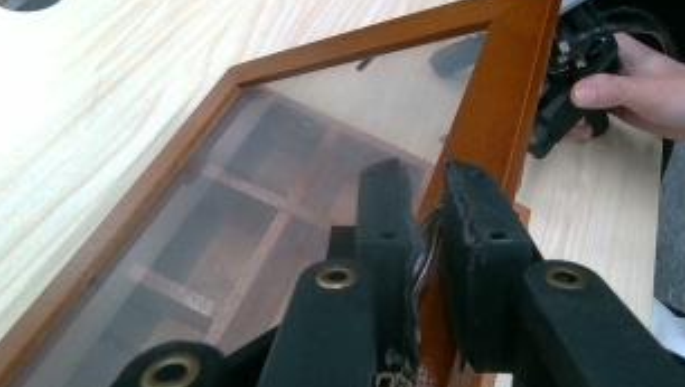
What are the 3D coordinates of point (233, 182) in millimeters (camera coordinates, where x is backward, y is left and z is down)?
(-255, 55, -6)

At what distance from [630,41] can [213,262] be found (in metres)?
0.313

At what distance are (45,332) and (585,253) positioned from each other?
1.085 ft

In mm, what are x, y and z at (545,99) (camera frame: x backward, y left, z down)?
(-320, -138, -64)

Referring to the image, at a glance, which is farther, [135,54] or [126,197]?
[135,54]

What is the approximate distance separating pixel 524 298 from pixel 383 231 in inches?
0.97

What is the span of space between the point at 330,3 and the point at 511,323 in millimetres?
407

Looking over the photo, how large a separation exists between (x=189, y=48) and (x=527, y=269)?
359mm

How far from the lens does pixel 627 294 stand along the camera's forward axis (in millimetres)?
333

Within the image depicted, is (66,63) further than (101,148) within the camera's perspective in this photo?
Yes

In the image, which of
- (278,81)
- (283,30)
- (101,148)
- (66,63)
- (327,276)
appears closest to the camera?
(327,276)

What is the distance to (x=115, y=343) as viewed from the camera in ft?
0.719

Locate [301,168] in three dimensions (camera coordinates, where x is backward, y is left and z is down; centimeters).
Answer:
(-23.5, 1.9, -1.2)

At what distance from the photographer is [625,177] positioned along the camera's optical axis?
1.278 feet

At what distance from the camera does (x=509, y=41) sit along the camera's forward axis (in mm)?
176

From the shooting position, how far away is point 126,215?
10.22 inches

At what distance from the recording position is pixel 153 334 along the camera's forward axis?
0.711ft

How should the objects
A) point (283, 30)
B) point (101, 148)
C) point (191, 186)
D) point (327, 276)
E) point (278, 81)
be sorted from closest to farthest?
point (327, 276) → point (191, 186) → point (278, 81) → point (101, 148) → point (283, 30)

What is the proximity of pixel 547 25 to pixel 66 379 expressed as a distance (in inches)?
9.45

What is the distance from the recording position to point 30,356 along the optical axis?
8.80 inches

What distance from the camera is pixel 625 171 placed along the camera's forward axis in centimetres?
39.3

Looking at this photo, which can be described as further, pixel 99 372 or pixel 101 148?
pixel 101 148

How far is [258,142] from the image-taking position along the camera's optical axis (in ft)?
0.876
